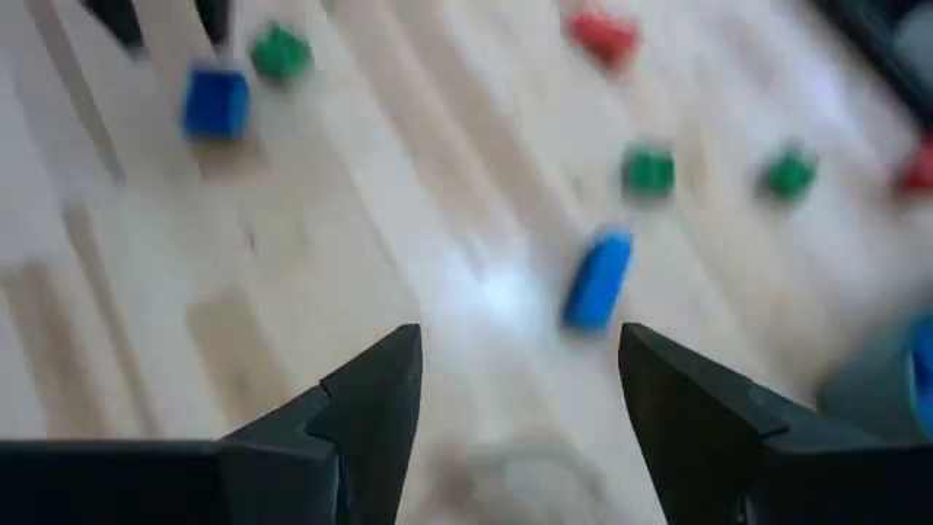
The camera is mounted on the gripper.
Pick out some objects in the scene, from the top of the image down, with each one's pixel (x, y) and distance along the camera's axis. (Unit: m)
red block: [610, 40]; 0.371 m
green block: [280, 54]; 0.335 m
blue block: [217, 101]; 0.318 m
green block: [646, 171]; 0.341 m
green block: [787, 178]; 0.353 m
blue block: [591, 302]; 0.295 m

